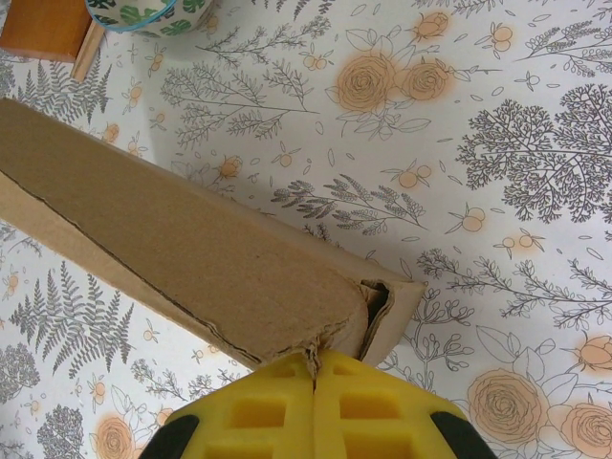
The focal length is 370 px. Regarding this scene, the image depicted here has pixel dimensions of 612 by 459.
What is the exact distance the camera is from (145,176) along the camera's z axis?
0.130m

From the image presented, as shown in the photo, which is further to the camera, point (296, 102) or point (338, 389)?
point (296, 102)

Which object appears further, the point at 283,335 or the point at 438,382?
the point at 438,382

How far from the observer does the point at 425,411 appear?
2.49 inches

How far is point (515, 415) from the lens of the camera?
20.3 centimetres

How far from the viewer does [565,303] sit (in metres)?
0.202

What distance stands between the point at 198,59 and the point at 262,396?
0.317 m

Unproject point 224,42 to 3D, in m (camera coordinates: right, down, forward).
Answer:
(-0.071, -0.157, 0.311)

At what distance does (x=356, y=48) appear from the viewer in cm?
26.7

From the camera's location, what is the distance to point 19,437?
0.337 meters

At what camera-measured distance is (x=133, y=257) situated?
0.338ft

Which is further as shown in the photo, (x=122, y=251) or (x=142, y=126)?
(x=142, y=126)

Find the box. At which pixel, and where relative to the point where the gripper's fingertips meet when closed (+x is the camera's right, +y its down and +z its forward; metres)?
[191, 249], offset (-0.034, -0.030, 0.013)

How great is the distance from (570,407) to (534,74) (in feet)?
0.623

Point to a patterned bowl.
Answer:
(143, 11)

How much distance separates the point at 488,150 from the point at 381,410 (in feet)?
0.654

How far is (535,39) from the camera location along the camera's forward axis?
0.736 feet

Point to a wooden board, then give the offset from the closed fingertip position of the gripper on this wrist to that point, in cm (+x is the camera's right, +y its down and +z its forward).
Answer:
(43, 27), offset (-27.1, -24.1, 28.3)

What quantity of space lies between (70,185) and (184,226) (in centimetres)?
4.7

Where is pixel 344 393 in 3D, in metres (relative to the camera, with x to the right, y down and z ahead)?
(0.007, 0.031, 0.071)
